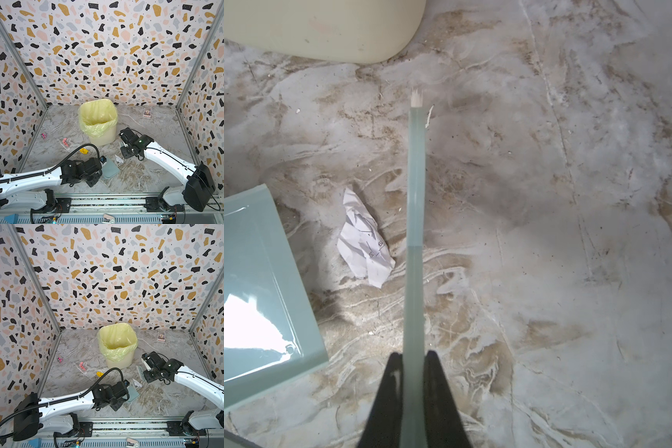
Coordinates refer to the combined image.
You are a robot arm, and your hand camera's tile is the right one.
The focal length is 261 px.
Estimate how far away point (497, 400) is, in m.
0.228
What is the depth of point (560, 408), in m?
0.228
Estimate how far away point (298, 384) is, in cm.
22.9
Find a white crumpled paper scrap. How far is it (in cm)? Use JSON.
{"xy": [365, 241], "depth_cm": 22.4}
